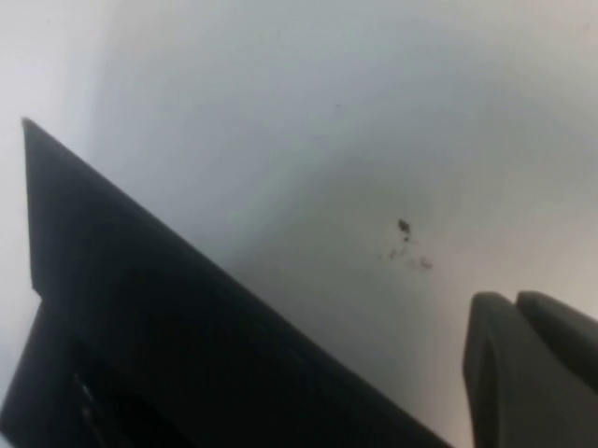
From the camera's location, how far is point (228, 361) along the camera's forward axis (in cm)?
14.7

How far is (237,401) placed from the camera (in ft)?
0.495

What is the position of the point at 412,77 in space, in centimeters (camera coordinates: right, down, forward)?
(3.3, -4.6, 16.3)

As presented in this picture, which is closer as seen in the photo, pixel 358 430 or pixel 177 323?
pixel 358 430

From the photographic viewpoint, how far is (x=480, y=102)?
157mm

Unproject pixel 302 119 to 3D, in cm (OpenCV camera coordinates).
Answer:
(0.2, -3.7, 18.0)

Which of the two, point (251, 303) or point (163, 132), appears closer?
point (251, 303)

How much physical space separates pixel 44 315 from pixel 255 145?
0.306ft

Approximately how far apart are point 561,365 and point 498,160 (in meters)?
0.082

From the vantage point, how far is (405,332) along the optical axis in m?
0.177

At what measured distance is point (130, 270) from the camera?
0.518 ft

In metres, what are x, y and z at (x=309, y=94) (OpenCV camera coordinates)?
(0.004, -0.044, 0.178)

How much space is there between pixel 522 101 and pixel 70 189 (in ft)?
0.414

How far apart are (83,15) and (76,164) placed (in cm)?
8.0

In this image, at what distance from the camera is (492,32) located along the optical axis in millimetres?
153

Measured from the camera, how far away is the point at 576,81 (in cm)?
14.7

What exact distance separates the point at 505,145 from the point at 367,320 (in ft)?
0.221

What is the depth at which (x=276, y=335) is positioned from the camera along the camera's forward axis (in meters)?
0.134

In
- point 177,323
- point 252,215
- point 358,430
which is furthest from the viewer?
point 252,215

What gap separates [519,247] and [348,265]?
5.1 cm

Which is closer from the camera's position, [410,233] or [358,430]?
[358,430]

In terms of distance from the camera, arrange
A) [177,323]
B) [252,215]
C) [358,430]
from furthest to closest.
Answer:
[252,215]
[177,323]
[358,430]

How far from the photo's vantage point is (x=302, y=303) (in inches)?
7.52
